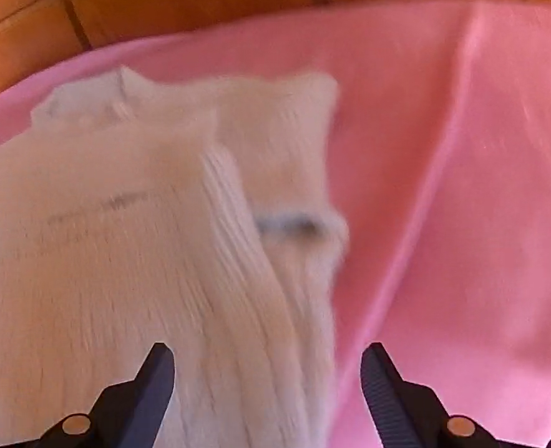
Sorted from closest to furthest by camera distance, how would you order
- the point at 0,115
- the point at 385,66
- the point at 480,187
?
1. the point at 480,187
2. the point at 385,66
3. the point at 0,115

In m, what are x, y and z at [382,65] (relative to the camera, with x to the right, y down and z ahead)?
(0.099, -0.148, 0.327)

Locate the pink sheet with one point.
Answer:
(545, 226)

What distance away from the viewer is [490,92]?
11.24 inches

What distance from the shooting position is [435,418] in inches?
2.91

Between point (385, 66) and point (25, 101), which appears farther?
point (25, 101)

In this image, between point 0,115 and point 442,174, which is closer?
point 442,174

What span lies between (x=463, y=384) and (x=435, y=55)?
0.303 metres

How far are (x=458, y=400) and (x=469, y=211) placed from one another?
0.371 ft

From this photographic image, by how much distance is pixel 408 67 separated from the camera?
321 millimetres

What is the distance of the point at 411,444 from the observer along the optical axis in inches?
2.74

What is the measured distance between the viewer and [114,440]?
0.218ft

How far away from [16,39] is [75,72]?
174 millimetres

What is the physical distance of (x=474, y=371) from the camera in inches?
6.46

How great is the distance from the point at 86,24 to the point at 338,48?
1.354 feet

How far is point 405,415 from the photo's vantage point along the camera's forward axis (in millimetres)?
76

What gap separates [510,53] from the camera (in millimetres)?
322

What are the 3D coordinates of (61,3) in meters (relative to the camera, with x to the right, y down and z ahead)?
(-0.331, -0.358, 0.466)
